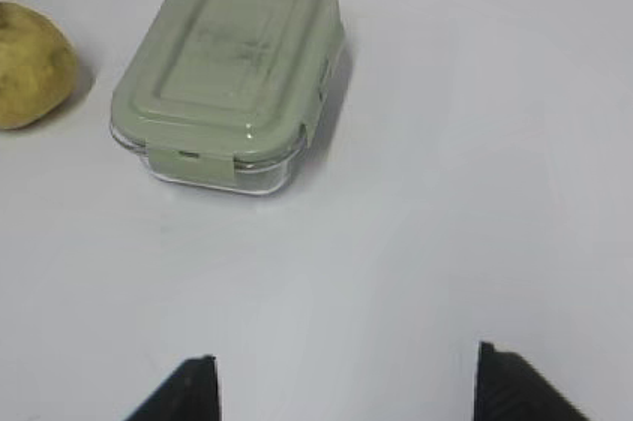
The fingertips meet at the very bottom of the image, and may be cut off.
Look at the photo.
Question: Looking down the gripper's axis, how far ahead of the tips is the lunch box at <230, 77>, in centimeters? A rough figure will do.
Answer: 29

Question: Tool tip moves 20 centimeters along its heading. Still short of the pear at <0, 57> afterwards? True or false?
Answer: true

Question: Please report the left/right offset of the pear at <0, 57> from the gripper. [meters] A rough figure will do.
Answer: left 0.18

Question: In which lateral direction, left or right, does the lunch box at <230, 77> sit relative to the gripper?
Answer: left

